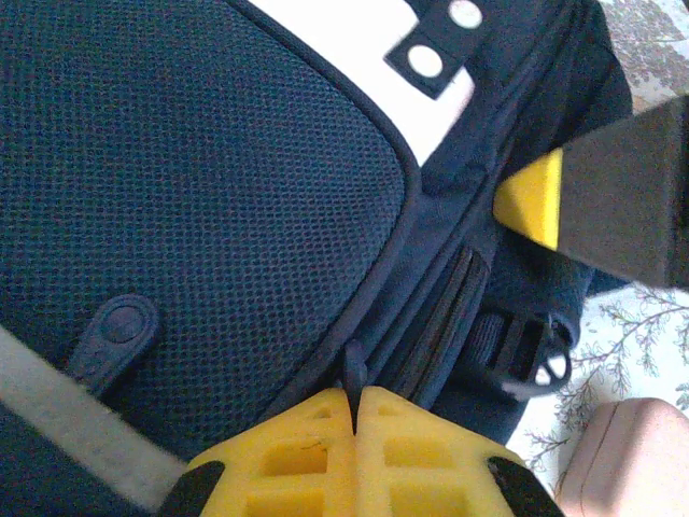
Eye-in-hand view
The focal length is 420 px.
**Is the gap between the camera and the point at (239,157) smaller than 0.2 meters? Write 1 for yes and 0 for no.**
1

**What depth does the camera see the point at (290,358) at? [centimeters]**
9.9 centimeters.

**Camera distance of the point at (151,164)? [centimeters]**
10.5 centimeters.

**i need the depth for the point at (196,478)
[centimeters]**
6.0 centimeters.

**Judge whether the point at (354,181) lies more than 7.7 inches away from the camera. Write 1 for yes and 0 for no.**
0

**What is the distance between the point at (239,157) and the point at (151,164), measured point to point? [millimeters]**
22 millimeters.

